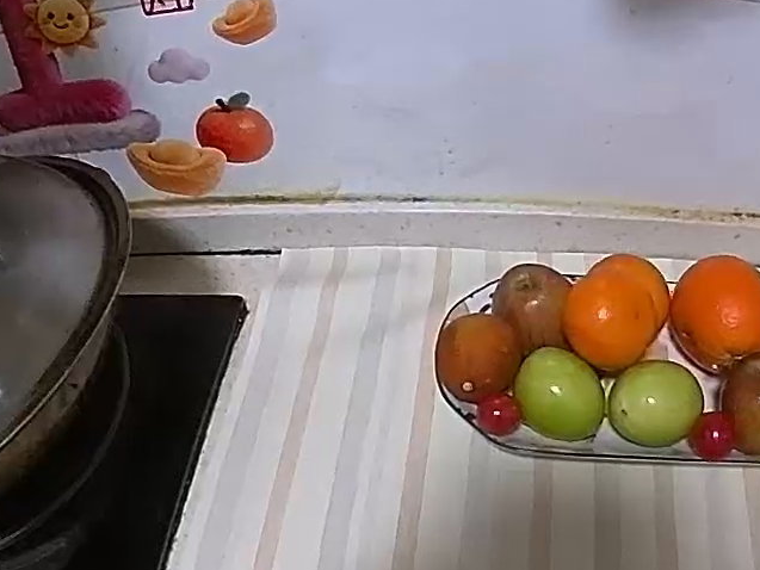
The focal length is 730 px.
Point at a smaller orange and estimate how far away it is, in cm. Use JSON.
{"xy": [613, 322], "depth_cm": 43.0}
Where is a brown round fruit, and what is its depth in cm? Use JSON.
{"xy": [481, 354], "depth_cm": 44.7}
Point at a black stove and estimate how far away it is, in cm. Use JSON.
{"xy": [97, 515], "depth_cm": 45.1}
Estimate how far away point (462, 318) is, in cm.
46.0
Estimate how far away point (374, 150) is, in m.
0.546
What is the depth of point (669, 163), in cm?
52.6
